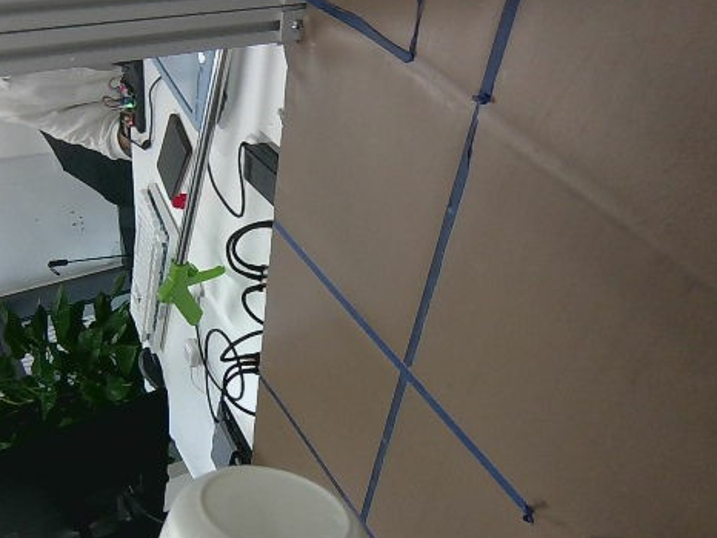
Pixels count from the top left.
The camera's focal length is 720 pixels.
depth at the spot at pixel (710, 142): 349 mm
which farther the spot at pixel (610, 91) vs the spot at pixel (385, 325): the spot at pixel (385, 325)
the spot at pixel (500, 129) camera distance: 458 mm
the spot at pixel (382, 148) depth estimate: 564 mm
true distance the spot at pixel (610, 91) to the spot at pixel (500, 129): 83 mm
